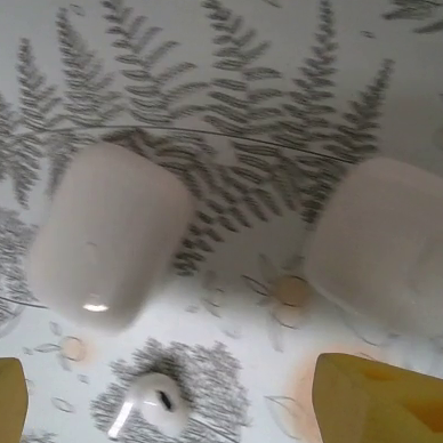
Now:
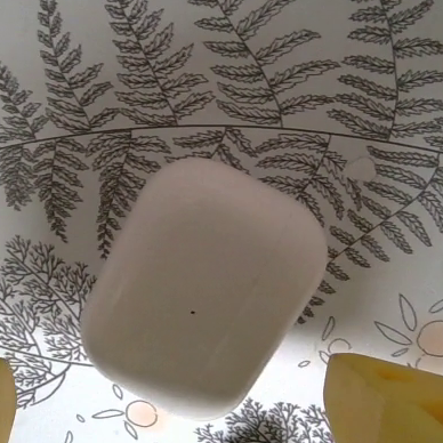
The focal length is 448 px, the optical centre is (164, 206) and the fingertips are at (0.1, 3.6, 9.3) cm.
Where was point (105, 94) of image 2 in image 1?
[57, 105]
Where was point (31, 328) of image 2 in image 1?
out of view
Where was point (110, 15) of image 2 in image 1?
[62, 54]
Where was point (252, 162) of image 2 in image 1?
[152, 152]
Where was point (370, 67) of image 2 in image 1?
[229, 87]
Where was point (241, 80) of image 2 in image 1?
[144, 95]
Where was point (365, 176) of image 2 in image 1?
[231, 162]
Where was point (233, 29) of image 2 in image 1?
[139, 62]
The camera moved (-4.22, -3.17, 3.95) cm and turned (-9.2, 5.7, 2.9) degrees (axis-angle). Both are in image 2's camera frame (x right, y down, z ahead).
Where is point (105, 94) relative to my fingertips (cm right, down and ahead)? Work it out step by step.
Same point in image 1: (57, 105)
Lens distortion: small
Without the rotation = (57, 105) rotated by (9.2, -5.7, -2.9) degrees = (-6, 29)
Disparity in x = -6 - 105 = -111 px
Pixels from centre = -6 - 164 = -170 px
Depth = (focal length * move right - pixels from centre * move ahead) / disparity = (448 * (-4.22) - (-170) * 3.95) / (-111) = (-1890.56 - (-671.5)) / (-111) = -1219.06 / (-111) = 11.0 cm
Right of the camera = (x - centre x) * depth / focal length = (105 - 164) * 11.0 / 448 = -1.4 cm
Down from the camera = (y - centre y) * depth / focal length = (94 - 206) * 11.0 / 448 = -2.8 cm
Offset = (right, down, depth) - fingertips = (-1.4, -2.8, 11.0) - (0.1, 3.6, 9.3) = (-1.5, -6.4, 1.7) cm
Between the fingers? no
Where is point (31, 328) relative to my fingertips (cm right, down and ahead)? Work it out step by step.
Same point in image 1: out of view, so can't triangulate
Depth ≈ 12.6 cm
Right of the camera = (x - centre x) * depth / focal length = (31 - 164) * 12.6 / 448 = -3.7 cm
Down from the camera = (y - centre y) * depth / focal length = (328 - 206) * 12.6 / 448 = 3.4 cm
Offset = (right, down, depth) - fingertips = (-3.7, 3.4, 12.6) - (0.1, 3.6, 9.3) = (-3.8, -0.2, 3.3) cm
Between the fingers? no
